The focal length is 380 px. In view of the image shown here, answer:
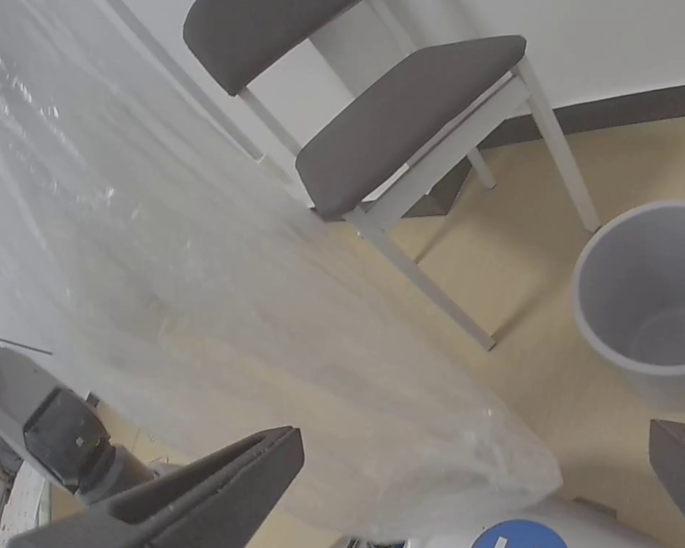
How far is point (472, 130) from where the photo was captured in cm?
48.1

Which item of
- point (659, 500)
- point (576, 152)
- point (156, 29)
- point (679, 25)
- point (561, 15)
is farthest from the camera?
point (156, 29)

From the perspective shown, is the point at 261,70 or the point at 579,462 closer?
the point at 579,462

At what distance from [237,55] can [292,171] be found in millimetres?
697

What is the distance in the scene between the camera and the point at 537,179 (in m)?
0.86

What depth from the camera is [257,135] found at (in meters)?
1.29

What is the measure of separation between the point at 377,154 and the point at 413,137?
55mm

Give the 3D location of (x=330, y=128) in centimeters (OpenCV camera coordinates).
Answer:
(-3.3, -27.9, 72.2)

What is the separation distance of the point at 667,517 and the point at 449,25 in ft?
3.62

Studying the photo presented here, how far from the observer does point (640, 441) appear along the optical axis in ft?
1.33

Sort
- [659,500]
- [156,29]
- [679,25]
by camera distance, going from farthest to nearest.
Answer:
[156,29]
[679,25]
[659,500]

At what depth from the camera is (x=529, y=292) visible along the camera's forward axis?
2.294 ft

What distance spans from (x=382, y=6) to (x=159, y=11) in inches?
28.14

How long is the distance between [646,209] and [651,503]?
40.7cm

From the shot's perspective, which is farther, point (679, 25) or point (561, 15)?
point (561, 15)

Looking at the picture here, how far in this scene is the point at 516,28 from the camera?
71.4cm

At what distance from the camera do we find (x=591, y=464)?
44.4cm

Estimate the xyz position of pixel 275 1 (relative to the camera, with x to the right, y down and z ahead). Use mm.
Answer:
(-163, -511, 647)

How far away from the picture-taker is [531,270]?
72.6 centimetres

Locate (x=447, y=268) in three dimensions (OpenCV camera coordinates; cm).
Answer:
(26.0, -1.2, 92.5)

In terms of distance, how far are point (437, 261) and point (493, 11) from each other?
64.7cm

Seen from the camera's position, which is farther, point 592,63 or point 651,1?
point 592,63

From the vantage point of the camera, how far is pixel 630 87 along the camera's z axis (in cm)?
64.7
